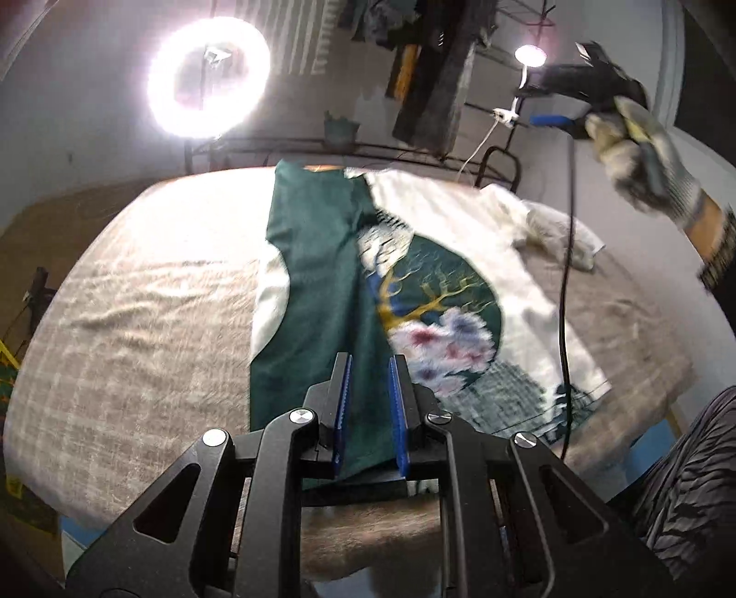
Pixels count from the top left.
Distance between the surface at (382,153) and the surface at (526,138) please
(in cm) Roughly is fine.
Answer:
116
How far off is the surface at (373,149) from whoever took this picture in cm? Roughly is fine.
Answer:
109
Tell me the distance from the viewpoint to the surface at (341,323). (in cm) Roughly is fine.
Answer:
23
I'm checking: the surface at (374,475) further than 9 cm from the camera?
Answer:
yes
What distance separates the surface at (271,93) from the camera in cm? Roughly is fine.
Answer:
107
